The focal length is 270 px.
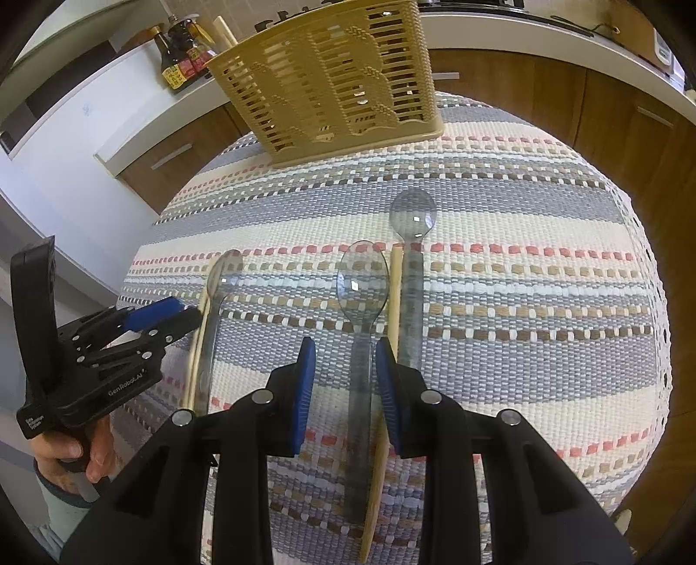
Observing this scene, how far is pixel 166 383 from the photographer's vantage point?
0.611ft

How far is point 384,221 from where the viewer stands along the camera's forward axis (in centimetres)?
18.8

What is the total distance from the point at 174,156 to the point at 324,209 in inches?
17.50

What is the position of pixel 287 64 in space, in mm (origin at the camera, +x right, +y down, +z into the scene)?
(-47, -173, 156)

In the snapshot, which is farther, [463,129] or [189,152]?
[189,152]

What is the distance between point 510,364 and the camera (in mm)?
119

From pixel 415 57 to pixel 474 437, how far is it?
0.236 m

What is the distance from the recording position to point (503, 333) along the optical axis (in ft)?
0.420

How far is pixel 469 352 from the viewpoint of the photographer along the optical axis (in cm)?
13.0

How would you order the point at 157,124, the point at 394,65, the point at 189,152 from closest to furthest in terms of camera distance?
1. the point at 394,65
2. the point at 157,124
3. the point at 189,152

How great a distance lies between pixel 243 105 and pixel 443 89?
0.893 ft

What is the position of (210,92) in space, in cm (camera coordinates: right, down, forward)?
(-21.3, -29.7, 29.9)

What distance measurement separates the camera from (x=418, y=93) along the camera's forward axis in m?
0.177

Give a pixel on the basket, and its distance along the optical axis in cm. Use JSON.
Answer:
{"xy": [331, 74], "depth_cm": 16.5}

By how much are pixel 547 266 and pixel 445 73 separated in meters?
0.303

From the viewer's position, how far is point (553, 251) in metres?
0.135

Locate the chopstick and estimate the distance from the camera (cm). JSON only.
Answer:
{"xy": [395, 300], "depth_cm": 15.5}

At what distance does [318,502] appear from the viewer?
0.375 ft

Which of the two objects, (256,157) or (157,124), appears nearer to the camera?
(256,157)
